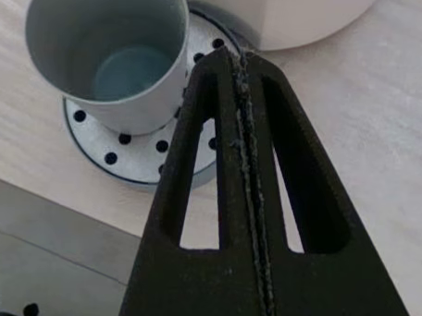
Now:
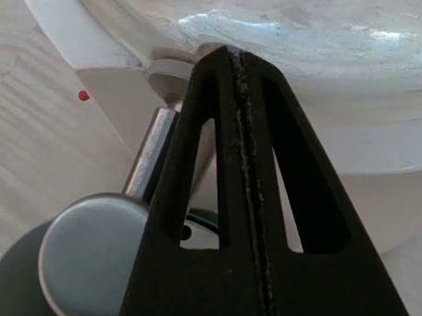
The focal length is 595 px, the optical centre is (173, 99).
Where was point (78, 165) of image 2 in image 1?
out of view
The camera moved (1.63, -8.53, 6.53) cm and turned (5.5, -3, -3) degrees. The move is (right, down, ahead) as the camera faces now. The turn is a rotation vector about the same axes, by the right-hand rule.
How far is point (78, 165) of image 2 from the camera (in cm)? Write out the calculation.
Match in image 1: out of view, so can't triangulate
Depth by eye ≈ 39.8 cm
